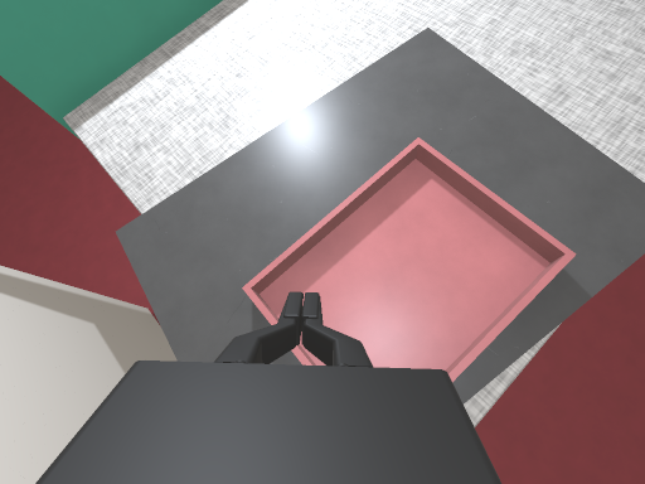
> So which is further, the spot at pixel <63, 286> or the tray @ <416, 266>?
the spot at pixel <63, 286>
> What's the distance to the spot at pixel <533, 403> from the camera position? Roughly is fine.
93 centimeters
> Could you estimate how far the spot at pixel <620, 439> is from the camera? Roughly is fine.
88 centimeters
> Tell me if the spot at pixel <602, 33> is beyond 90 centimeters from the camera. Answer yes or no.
no
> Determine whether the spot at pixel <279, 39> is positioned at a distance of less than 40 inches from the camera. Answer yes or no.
yes
